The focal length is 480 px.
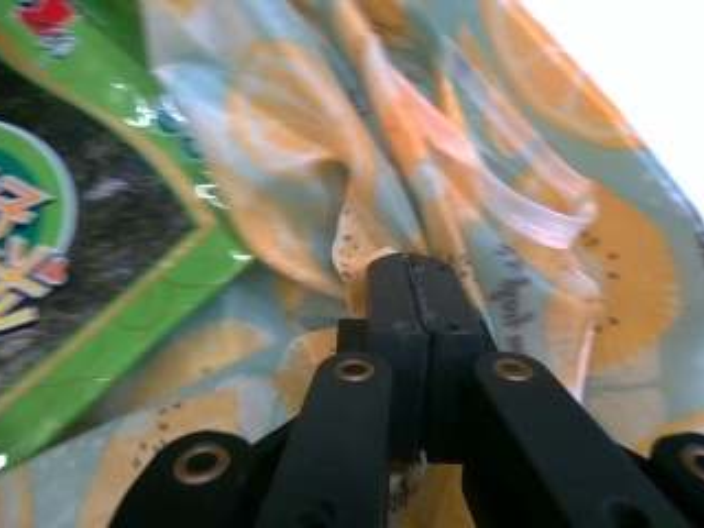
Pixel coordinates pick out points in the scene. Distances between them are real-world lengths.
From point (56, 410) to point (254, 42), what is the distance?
8.5 centimetres

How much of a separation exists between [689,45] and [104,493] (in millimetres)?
235

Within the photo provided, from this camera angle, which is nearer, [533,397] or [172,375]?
[533,397]

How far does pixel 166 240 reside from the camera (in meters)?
0.110

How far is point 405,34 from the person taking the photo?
0.124 meters

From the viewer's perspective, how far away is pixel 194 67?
0.334 ft

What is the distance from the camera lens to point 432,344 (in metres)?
0.072

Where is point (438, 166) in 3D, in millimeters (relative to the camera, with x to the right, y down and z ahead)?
(20, -22, 107)

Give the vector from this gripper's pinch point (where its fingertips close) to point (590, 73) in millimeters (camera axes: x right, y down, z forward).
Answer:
(75, -75, 58)

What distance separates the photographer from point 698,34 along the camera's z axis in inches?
7.23

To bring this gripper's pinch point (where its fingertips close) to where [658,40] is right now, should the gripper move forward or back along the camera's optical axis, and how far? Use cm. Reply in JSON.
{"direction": "forward", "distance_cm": 6.8}

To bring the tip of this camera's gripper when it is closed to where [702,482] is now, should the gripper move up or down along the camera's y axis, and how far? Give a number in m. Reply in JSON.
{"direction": "down", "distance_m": 0.018}

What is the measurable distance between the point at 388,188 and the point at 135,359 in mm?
64

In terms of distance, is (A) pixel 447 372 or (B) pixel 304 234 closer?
(A) pixel 447 372

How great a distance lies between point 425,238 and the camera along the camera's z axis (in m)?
0.101

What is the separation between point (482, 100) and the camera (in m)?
0.124

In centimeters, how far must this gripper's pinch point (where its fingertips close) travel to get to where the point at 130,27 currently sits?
9.4

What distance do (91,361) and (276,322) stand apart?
4.0cm

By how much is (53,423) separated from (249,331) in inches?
1.69

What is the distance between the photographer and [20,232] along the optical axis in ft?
0.353

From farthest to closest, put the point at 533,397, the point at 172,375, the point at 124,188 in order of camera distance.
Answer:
the point at 124,188 > the point at 172,375 > the point at 533,397

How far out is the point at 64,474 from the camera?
0.082m

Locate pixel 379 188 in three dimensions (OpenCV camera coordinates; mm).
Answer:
(6, -16, 100)

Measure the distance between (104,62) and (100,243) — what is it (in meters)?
0.046

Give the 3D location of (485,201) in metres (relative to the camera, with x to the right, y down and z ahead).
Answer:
(0.030, -0.014, 0.107)

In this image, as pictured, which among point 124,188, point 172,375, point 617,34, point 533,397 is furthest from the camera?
point 617,34

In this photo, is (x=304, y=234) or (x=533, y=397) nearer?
(x=533, y=397)
